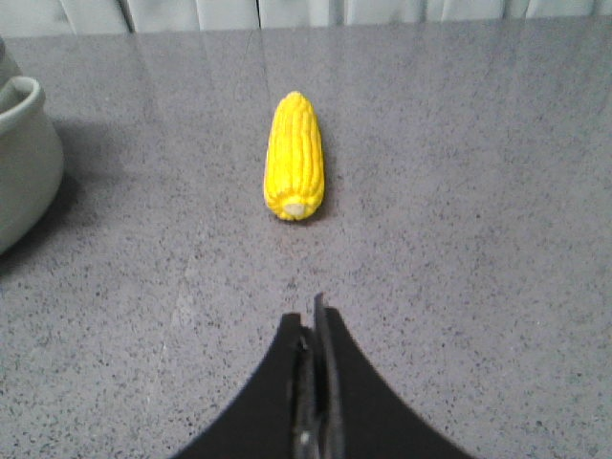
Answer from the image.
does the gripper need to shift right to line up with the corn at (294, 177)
nope
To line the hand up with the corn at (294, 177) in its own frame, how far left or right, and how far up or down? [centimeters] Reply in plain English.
The sideways and vertical offset from the gripper's axis to the corn at (294, 177) is 1.2 centimeters left and 3.1 centimeters down.
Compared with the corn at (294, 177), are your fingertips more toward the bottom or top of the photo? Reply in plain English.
The fingertips are nearer the bottom of the photo than the corn at (294, 177).
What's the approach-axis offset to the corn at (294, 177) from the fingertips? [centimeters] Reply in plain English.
The remaining forward travel before the fingers are even with the corn at (294, 177) is 27.0 centimeters.
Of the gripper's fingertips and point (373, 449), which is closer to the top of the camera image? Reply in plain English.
The gripper's fingertips are nearer the top of the camera image than point (373, 449).
